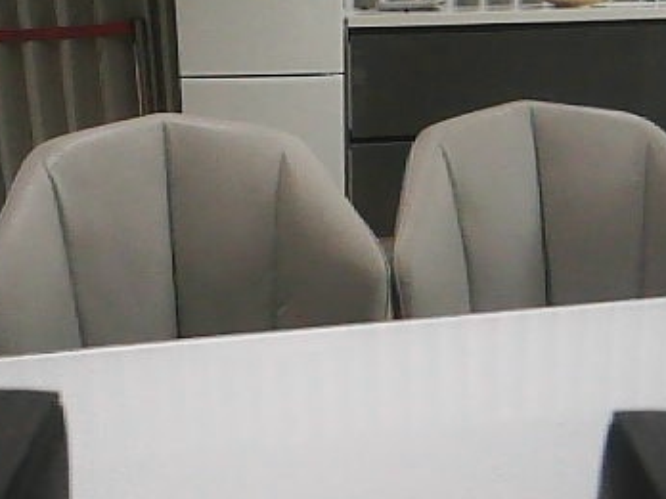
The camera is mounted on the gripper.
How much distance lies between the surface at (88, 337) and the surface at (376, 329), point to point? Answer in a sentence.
That's roughly 40.4 cm.
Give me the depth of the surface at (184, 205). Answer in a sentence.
The surface at (184, 205) sits about 120.1 cm away.
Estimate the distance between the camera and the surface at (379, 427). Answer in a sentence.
I'd say 73.3 cm.
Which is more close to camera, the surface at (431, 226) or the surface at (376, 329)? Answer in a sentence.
The surface at (376, 329) is the nearer one.
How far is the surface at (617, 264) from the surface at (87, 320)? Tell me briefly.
About 69.9 cm apart.
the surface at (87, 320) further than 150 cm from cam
No
